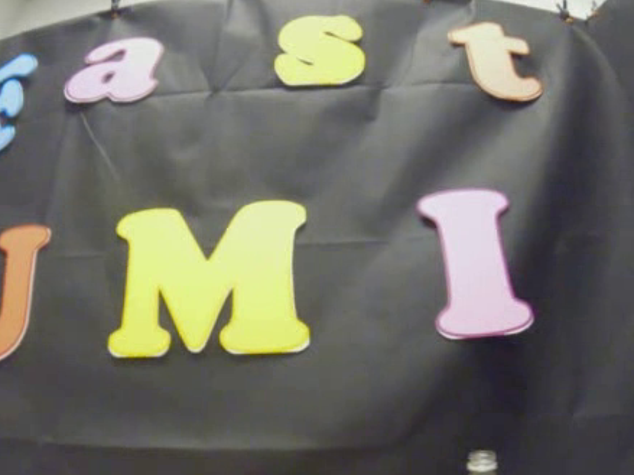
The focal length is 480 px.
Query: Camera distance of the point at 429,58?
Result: about 36.8 inches
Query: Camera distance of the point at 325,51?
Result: about 36.9 inches
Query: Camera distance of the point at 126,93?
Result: about 35.4 inches
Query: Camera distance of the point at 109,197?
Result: about 32.2 inches
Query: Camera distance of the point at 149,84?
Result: about 35.7 inches
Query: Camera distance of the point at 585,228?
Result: about 30.4 inches
